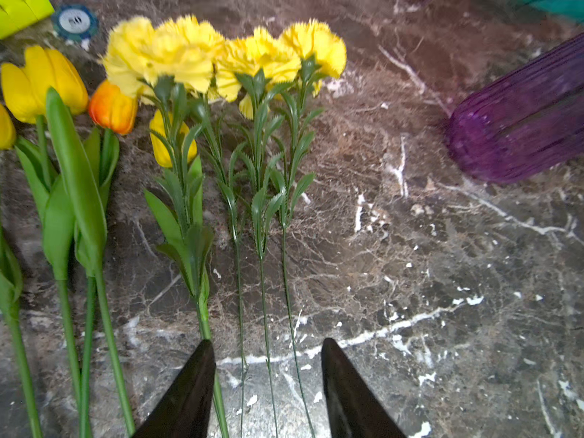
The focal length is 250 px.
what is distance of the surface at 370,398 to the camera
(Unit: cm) 6.9 cm
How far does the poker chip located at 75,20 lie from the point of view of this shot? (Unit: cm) 21.5 cm
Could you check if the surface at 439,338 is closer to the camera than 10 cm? nope
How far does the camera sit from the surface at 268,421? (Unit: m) 0.194 m
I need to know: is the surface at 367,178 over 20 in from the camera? nope
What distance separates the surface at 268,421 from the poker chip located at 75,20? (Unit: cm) 38.5 cm
